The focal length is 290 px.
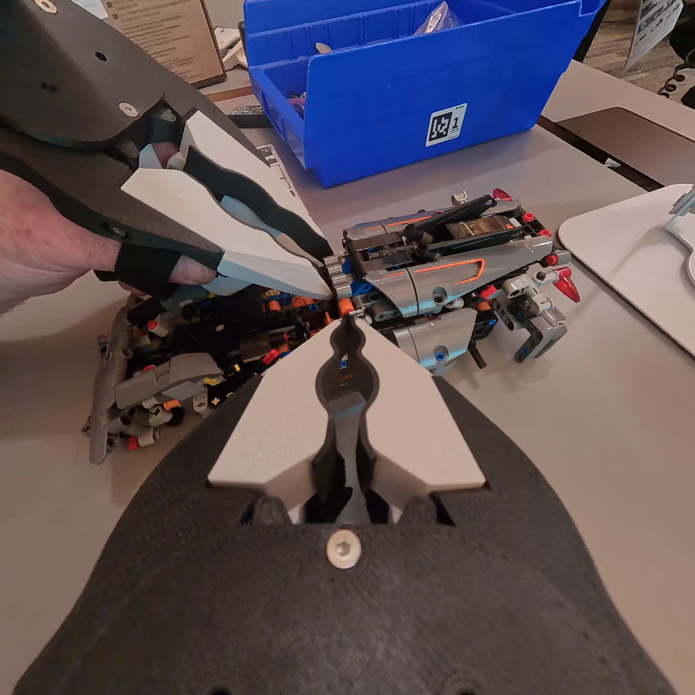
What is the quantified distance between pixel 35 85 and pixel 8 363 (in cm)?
20.2

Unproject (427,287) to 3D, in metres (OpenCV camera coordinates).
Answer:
(0.040, -0.030, 0.145)

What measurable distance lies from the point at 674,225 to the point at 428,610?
34.5 centimetres

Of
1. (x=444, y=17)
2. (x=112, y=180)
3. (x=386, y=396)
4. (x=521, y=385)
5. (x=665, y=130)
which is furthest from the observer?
(x=444, y=17)

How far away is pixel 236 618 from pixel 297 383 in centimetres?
5.6

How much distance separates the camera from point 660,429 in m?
0.163

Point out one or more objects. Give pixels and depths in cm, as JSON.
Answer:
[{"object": "black fingerless glove", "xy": [144, 267], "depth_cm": 13.2}]

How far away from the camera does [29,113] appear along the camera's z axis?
9.4 cm

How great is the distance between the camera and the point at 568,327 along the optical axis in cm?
20.1

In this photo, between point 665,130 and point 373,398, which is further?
point 665,130

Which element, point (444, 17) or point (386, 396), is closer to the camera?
point (386, 396)

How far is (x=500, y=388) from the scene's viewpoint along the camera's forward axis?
0.181 metres

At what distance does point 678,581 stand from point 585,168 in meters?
0.345

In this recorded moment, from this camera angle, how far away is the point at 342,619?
0.137 ft

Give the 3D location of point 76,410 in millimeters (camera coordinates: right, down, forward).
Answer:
(-174, 41, 187)

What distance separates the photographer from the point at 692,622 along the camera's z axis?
4.82 inches

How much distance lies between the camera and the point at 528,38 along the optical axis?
0.831 feet

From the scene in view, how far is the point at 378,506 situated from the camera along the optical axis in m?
0.150
